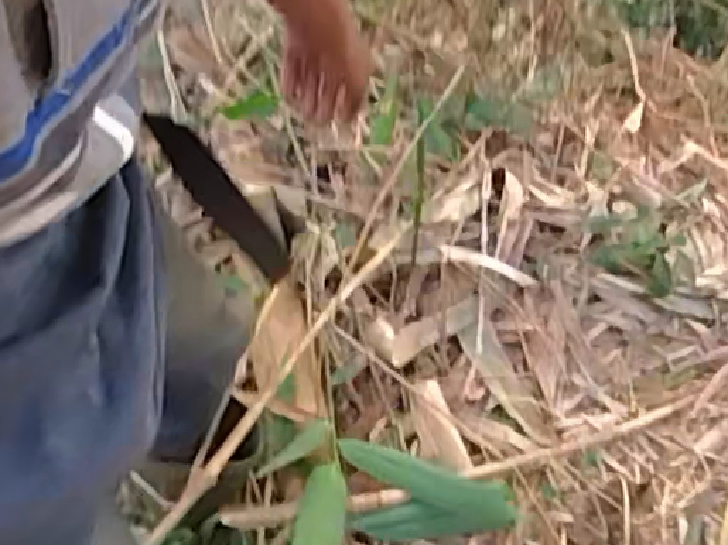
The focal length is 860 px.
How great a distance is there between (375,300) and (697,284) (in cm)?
51.9

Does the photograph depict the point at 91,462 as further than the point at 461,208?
No

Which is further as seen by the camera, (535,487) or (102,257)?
(535,487)

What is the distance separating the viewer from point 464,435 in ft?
3.633

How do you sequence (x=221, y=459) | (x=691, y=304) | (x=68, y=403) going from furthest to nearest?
1. (x=691, y=304)
2. (x=221, y=459)
3. (x=68, y=403)

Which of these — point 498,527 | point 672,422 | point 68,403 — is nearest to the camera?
point 68,403

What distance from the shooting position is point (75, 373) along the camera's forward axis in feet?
1.367

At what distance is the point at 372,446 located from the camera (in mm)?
1050

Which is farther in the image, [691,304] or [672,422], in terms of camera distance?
[691,304]

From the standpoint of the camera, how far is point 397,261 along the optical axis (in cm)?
124.0

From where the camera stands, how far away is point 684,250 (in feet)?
4.533

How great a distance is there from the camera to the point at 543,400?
1169 millimetres

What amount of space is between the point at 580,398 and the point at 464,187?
37.5cm

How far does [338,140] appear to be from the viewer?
52.97 inches

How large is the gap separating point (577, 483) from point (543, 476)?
0.047 m

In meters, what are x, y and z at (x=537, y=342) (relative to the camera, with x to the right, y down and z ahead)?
(0.257, 0.102, 1.240)

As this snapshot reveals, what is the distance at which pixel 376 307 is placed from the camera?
1.286m

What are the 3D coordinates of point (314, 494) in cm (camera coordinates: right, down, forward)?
(-4.9, 24.0, 94.8)

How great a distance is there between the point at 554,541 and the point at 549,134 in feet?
2.865

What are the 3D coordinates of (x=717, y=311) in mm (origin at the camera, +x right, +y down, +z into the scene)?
(559, 61, 1295)

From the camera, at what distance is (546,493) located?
3.362ft

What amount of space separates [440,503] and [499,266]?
41.6 cm

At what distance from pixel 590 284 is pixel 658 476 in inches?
12.51
